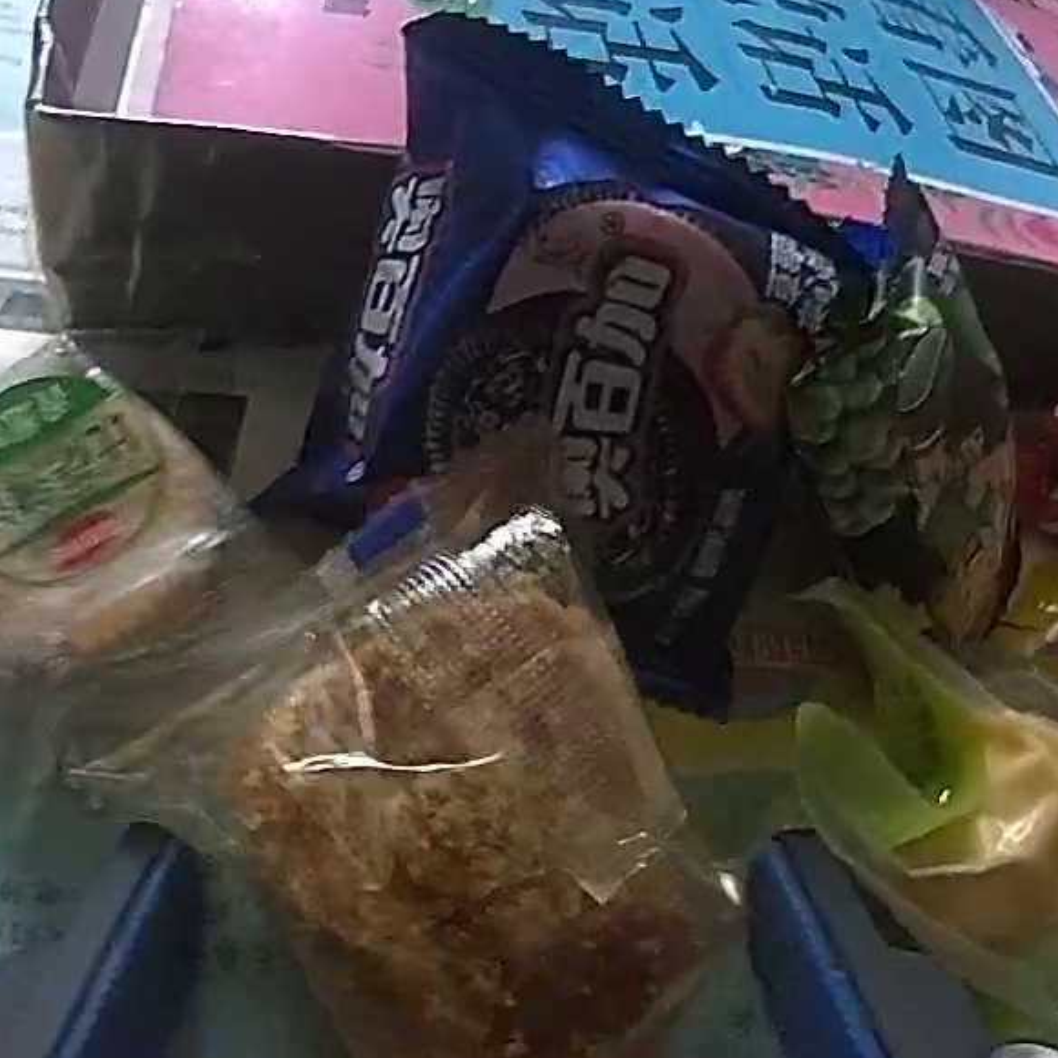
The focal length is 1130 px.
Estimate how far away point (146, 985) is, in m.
0.095
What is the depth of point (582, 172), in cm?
11.9
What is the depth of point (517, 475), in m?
0.126
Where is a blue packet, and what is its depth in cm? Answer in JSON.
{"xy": [575, 265], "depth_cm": 12.0}
